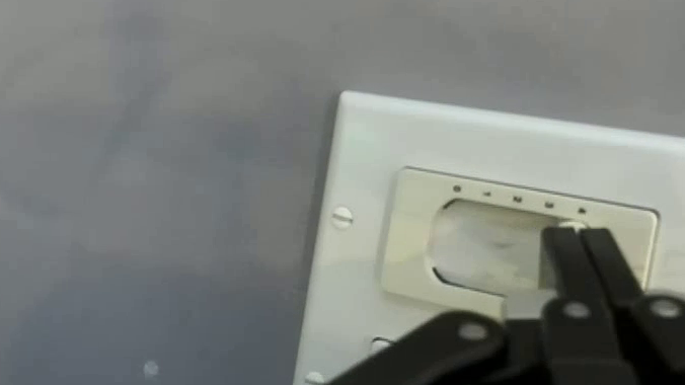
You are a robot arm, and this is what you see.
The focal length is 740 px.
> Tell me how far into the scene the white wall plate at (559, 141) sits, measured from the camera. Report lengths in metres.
Around 0.180m.
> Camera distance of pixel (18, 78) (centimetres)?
The camera is 26.7cm from pixel (18, 78).
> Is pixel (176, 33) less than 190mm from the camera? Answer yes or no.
No
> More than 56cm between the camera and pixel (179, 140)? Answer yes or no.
No
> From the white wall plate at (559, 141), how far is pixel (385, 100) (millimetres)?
Roughly 50mm.
